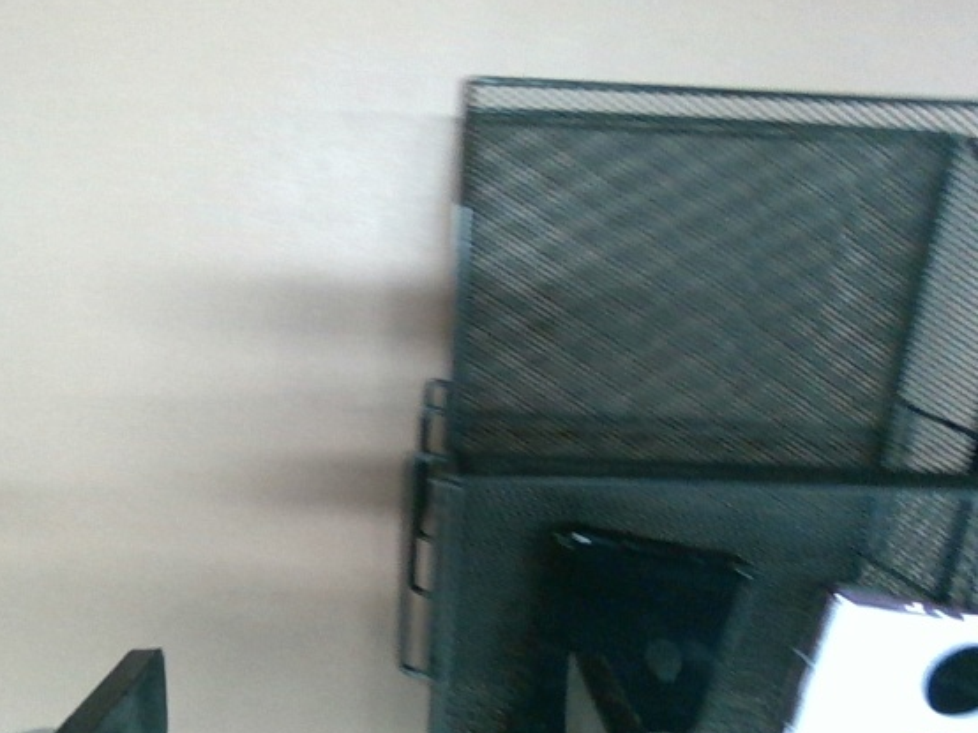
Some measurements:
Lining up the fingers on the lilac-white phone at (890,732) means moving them 19 cm right and 7 cm down.
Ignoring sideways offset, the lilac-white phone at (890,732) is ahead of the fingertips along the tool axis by 8 cm.
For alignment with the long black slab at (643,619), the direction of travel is right.
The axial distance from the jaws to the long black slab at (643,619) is 8 cm.
